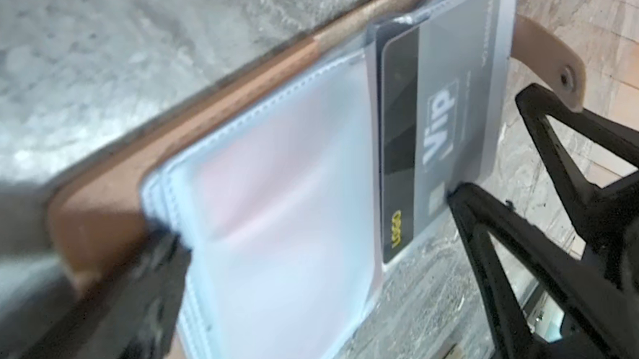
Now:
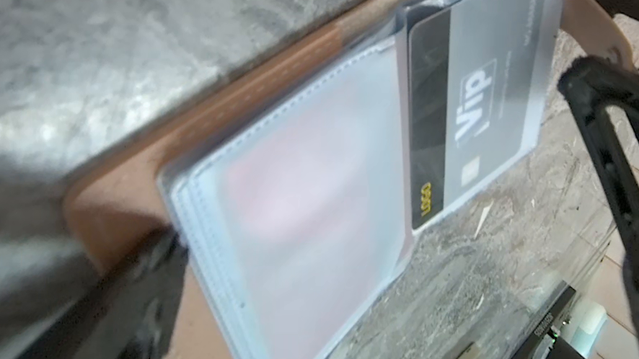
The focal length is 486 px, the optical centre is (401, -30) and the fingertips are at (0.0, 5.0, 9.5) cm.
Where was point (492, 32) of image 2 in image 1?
[454, 52]
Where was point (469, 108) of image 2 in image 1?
[435, 130]
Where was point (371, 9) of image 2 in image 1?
[345, 26]
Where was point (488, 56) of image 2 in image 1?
[451, 76]
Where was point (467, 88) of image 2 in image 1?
[433, 108]
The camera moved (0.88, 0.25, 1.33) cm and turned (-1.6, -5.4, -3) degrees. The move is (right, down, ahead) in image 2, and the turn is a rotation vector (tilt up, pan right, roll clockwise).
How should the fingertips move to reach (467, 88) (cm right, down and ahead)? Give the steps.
Same point in image 1: (433, 108)
Lens distortion: small
With the camera's turn undone = (433, 108) rotated by (1.6, 5.4, 3) degrees = (472, 97)
Parallax in y = 97 - 88 = 9 px, too small to triangulate
Depth by eye ~ 16.3 cm
Right of the camera ~ 2.2 cm
Down from the camera ~ 3.7 cm
From the fingertips = (right, down, depth) - fingertips = (2.2, 3.7, 16.3) - (0.0, 5.0, 9.5) = (2.2, -1.3, 6.8) cm
Between the fingers? no
